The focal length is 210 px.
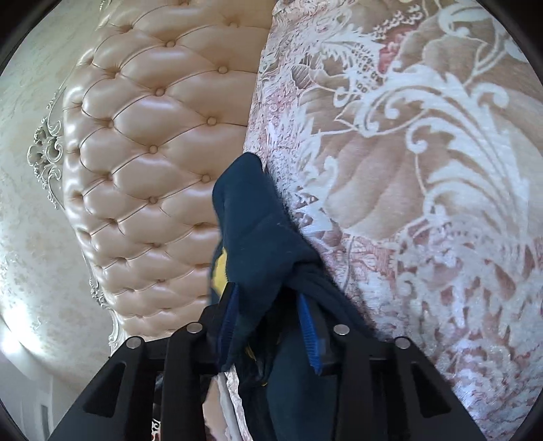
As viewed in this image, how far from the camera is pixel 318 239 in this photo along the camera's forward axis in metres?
0.136

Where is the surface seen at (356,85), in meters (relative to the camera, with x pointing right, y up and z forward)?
(0.053, 0.090, 0.096)

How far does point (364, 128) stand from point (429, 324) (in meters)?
0.101

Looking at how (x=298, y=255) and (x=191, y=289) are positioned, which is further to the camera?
(x=191, y=289)

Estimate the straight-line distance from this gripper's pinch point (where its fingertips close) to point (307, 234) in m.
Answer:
0.048

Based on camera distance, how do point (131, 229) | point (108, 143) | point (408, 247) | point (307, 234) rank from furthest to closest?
point (131, 229) > point (108, 143) > point (307, 234) > point (408, 247)

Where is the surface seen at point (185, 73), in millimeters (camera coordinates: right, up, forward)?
(-186, 354, 339)

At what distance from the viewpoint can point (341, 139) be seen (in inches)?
4.50

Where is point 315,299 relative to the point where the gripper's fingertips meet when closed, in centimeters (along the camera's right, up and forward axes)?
(2.3, 0.2, -2.5)

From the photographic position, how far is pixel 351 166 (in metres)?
0.108

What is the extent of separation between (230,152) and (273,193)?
0.334 m

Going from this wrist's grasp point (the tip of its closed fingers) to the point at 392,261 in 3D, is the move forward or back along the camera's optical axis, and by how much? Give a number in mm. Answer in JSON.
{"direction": "back", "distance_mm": 46}

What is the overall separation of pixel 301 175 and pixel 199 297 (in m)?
0.631

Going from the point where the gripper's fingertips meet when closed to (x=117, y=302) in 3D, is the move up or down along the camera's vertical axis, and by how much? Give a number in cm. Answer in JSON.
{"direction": "down", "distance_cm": 23.1}

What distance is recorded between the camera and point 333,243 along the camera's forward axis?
0.403 feet

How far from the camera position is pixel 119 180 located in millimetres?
407

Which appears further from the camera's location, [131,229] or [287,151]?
[131,229]

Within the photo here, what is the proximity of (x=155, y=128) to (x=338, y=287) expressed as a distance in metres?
0.479

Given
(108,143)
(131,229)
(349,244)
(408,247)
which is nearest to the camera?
(408,247)

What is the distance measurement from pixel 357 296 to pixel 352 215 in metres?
0.044

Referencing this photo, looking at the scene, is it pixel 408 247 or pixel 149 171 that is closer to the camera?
pixel 408 247

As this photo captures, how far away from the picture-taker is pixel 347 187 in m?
0.111

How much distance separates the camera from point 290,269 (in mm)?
123

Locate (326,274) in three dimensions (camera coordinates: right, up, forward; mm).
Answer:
(36, -26, 126)

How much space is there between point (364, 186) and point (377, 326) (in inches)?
2.84

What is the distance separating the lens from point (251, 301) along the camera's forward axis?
0.126 m

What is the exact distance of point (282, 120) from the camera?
18.9 centimetres
